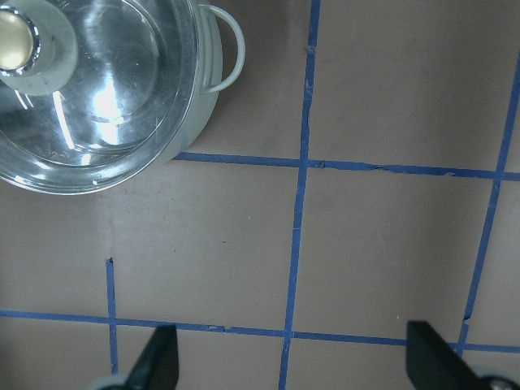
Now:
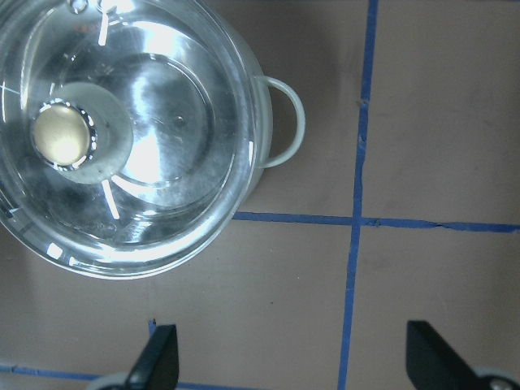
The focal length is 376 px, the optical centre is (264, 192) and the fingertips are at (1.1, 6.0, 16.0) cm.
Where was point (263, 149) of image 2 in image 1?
[206, 75]
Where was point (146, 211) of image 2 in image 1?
[101, 146]
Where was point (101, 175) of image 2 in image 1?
[47, 88]
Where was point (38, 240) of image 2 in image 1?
out of view
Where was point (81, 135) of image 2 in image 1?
[25, 42]
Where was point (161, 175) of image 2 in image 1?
[115, 110]
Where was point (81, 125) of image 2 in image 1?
[26, 33]
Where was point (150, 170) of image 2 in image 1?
[104, 105]
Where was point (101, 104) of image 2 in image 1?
[47, 17]
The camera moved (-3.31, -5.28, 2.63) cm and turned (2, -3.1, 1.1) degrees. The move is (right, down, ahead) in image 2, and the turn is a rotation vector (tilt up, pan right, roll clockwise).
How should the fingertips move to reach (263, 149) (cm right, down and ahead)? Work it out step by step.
Match in image 1: (206, 75)
Lens distortion: small
Without the rotation = (206, 75) rotated by (-2, 3.1, -1.1) degrees = (225, 91)
Disparity in y = 91 - 149 = -58 px
Pixels from centre = 91 - 192 = -101 px
Depth = (focal length * move down - pixels from centre * move ahead) / disparity = (376 * (-5.28) - (-101) * 2.63) / (-58) = (-1985.28 - (-265.63)) / (-58) = -1719.65 / (-58) = 29.6 cm
Right of the camera = (x - centre x) * depth / focal length = (263 - 264) * 29.6 / 376 = -0.1 cm
Down from the camera = (y - centre y) * depth / focal length = (149 - 192) * 29.6 / 376 = -3.4 cm
From the fingertips = (right, down, depth) - fingertips = (-0.1, -3.4, 29.6) - (1.1, 6.0, 16.0) = (-1.2, -9.4, 13.6) cm
Would the fingertips close on that exact spot? no
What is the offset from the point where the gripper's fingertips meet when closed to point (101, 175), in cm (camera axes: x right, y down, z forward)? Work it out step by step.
Match in image 1: (47, 88)
Lens distortion: small
Without the rotation = (47, 88) rotated by (-2, 3.1, -1.1) degrees = (73, 109)
Disparity in y = 109 - 175 = -66 px
Pixels from centre = 109 - 192 = -83 px
Depth = (focal length * move down - pixels from centre * move ahead) / disparity = (376 * (-5.28) - (-83) * 2.63) / (-66) = (-1985.28 - (-218.29)) / (-66) = -1766.99 / (-66) = 26.8 cm
Right of the camera = (x - centre x) * depth / focal length = (101 - 264) * 26.8 / 376 = -11.6 cm
Down from the camera = (y - centre y) * depth / focal length = (175 - 192) * 26.8 / 376 = -1.2 cm
From the fingertips = (right, down, depth) - fingertips = (-11.6, -1.2, 26.8) - (1.1, 6.0, 16.0) = (-12.7, -7.2, 10.8) cm
Would the fingertips close on that exact spot? no
